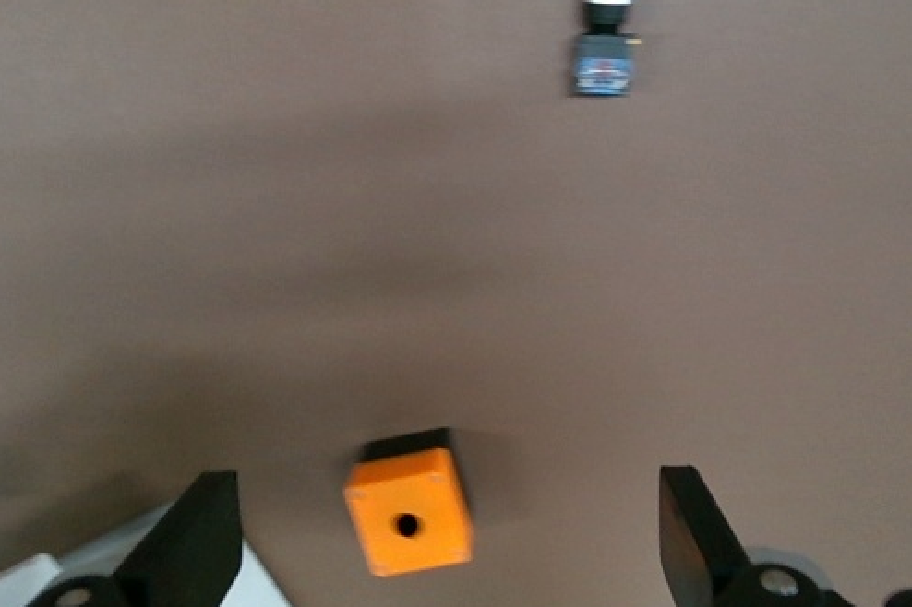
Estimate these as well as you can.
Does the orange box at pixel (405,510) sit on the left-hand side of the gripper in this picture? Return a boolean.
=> True
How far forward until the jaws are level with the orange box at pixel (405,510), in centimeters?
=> About 33.6 centimeters.
